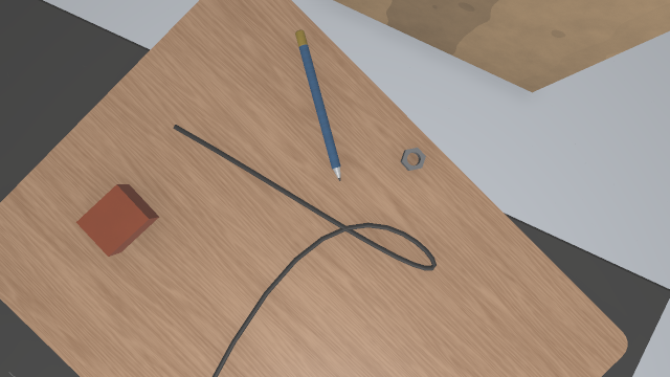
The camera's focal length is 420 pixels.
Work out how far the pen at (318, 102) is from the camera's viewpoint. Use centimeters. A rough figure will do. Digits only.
38
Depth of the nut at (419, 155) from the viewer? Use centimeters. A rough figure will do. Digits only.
38
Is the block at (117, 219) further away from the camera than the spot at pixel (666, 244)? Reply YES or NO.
NO.
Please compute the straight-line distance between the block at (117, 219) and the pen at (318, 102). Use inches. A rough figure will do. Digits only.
8
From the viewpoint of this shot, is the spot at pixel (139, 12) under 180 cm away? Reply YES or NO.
YES.
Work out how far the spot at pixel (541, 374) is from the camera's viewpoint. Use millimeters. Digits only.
393
